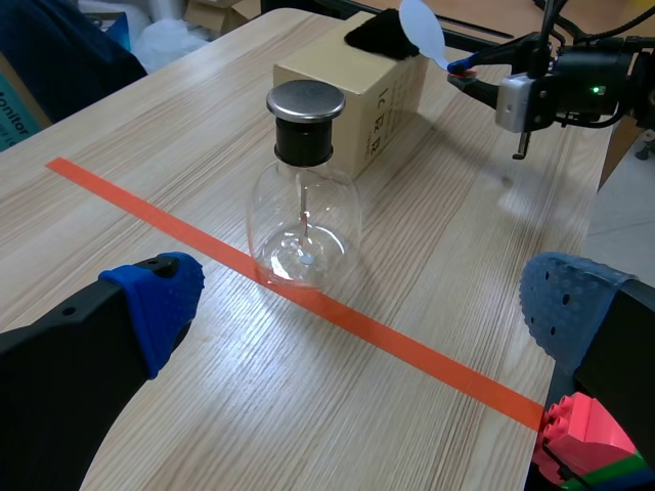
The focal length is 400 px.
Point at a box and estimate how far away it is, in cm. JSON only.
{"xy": [383, 87], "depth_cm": 38.6}
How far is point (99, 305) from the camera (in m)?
0.076
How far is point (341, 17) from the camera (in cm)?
78.4
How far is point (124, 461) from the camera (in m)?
0.254
